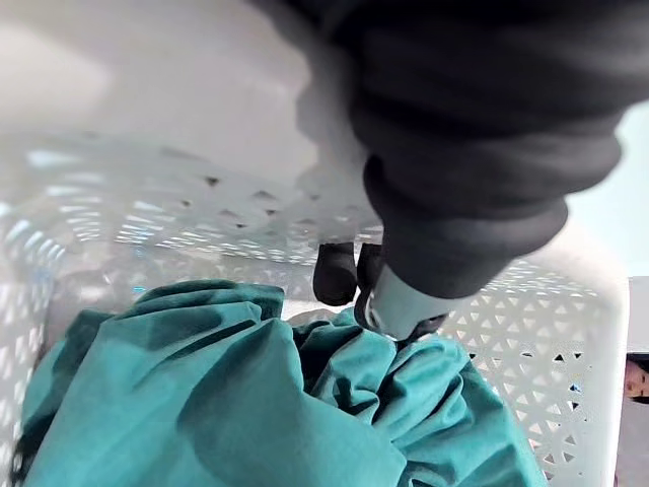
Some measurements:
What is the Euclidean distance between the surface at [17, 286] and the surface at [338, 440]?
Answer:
12cm.
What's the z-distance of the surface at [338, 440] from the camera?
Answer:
11cm.
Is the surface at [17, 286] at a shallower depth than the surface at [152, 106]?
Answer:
No.
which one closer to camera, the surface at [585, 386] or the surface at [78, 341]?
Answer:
The surface at [78, 341].
